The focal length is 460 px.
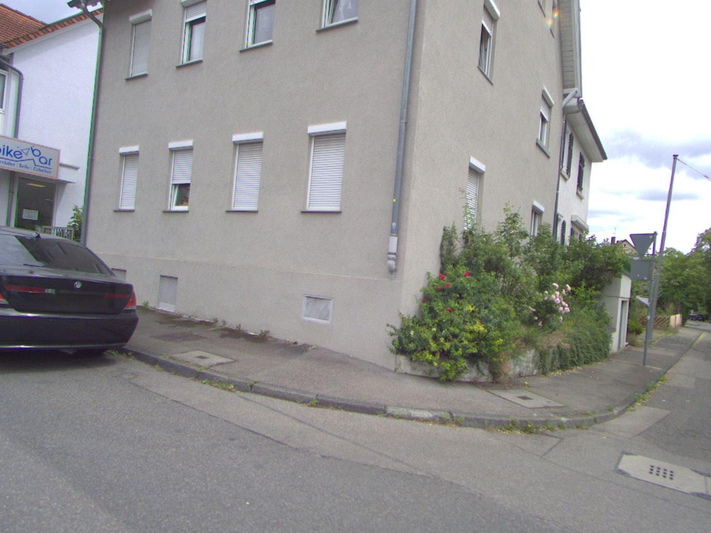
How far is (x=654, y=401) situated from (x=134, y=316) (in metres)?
8.43

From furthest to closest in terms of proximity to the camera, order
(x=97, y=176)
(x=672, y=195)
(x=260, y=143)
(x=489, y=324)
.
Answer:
1. (x=672, y=195)
2. (x=97, y=176)
3. (x=260, y=143)
4. (x=489, y=324)

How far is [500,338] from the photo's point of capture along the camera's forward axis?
667cm

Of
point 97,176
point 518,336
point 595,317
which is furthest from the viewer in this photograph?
point 595,317

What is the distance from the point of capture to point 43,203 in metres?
25.4

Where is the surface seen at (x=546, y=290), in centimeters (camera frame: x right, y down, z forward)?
(400, 49, 936)

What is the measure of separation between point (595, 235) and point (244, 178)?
11.3m

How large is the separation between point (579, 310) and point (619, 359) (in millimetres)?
1774

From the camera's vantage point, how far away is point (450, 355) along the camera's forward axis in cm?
658

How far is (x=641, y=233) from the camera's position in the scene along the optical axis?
42.6 feet

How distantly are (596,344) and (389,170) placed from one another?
8510 mm

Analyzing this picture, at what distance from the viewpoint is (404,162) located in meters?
6.66

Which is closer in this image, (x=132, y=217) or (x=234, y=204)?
(x=234, y=204)

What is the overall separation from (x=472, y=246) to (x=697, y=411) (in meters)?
4.54

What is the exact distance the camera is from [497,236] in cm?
810

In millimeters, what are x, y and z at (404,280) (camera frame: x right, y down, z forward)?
(721, 192, 6617)

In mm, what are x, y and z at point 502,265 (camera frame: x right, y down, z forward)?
(2524, -16, 7704)

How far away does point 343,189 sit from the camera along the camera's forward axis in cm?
738

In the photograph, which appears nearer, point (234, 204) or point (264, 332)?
point (264, 332)

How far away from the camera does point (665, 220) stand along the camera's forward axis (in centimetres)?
2027

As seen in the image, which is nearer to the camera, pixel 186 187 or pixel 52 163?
pixel 186 187

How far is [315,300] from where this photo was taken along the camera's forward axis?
24.9 feet

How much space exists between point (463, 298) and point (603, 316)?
954 cm
